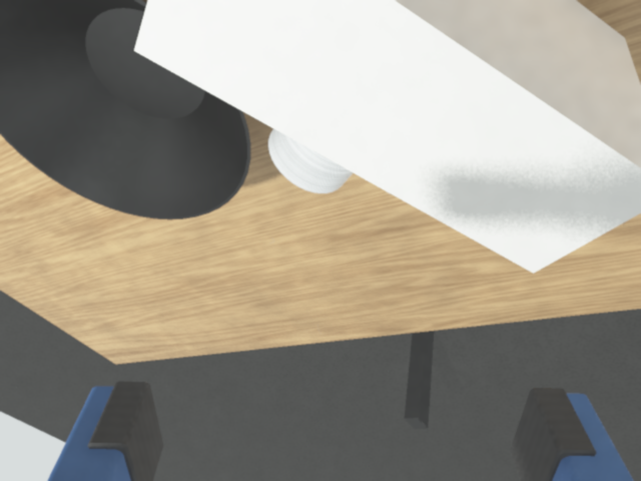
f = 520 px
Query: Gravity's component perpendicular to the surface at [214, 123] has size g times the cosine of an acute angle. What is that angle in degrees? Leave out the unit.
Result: 49
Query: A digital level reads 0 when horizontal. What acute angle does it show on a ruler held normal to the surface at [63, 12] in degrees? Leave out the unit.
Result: 42
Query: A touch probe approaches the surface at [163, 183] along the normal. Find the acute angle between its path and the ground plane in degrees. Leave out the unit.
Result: 38
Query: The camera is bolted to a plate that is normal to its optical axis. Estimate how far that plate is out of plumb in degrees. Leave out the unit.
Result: 38
